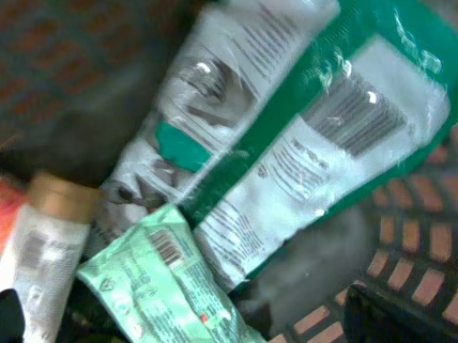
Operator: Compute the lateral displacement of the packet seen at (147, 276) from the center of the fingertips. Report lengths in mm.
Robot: Left 25 millimetres
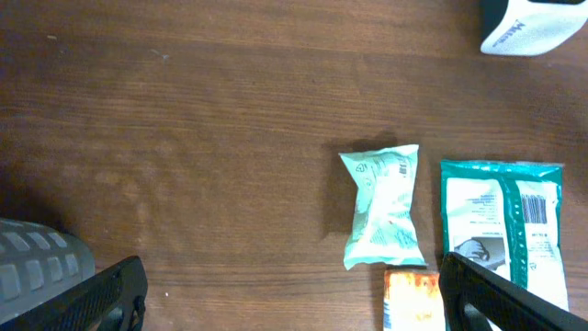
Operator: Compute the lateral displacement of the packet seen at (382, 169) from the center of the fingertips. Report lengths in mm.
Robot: Right 87 millimetres
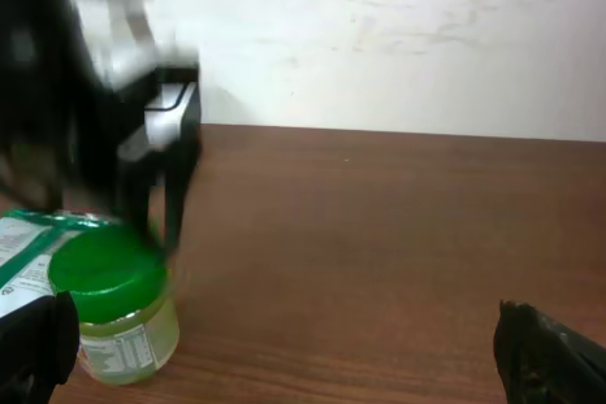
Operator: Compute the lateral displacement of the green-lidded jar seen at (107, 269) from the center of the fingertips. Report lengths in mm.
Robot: Left 97 millimetres
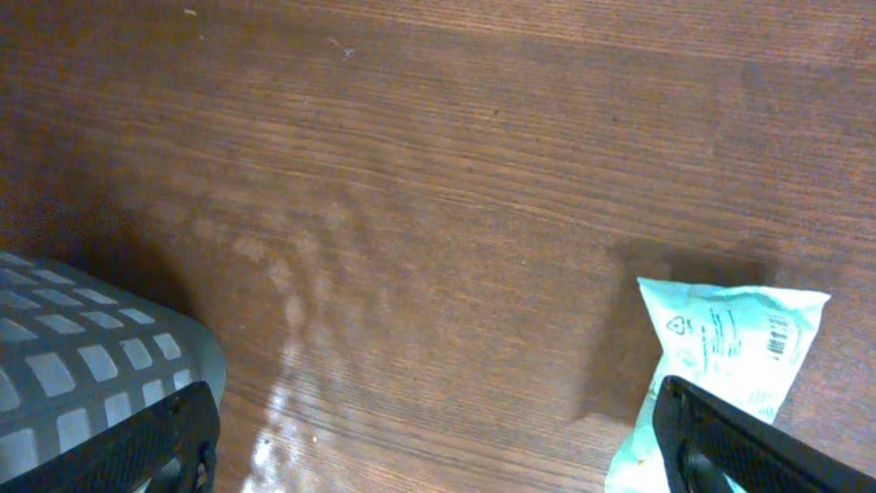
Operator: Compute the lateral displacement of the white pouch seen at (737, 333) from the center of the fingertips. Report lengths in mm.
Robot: Right 141 millimetres
